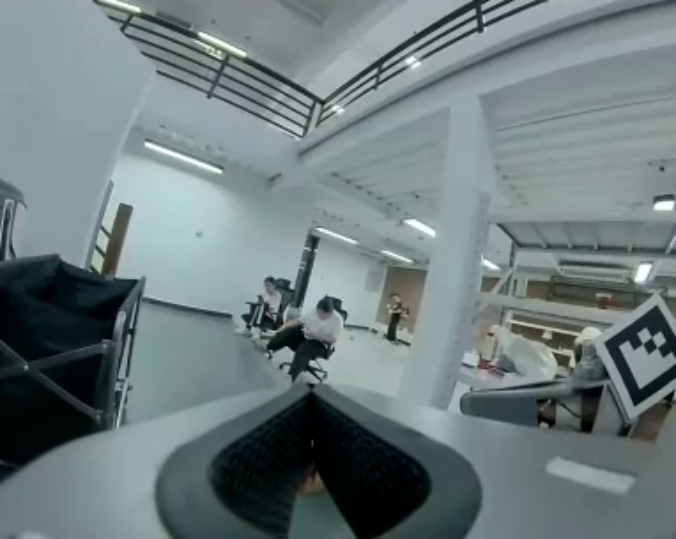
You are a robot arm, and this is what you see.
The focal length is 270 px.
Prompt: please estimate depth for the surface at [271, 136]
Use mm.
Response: Close to 3204 mm.

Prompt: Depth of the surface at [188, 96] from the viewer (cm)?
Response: That's 257.1 cm.

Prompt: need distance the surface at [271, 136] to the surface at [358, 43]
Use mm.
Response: Around 2471 mm.

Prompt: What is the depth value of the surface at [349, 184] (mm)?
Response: About 4001 mm.

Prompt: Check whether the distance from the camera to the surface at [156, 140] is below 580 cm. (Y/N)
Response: Y

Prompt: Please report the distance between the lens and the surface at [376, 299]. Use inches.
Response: I'd estimate 224.7 in.

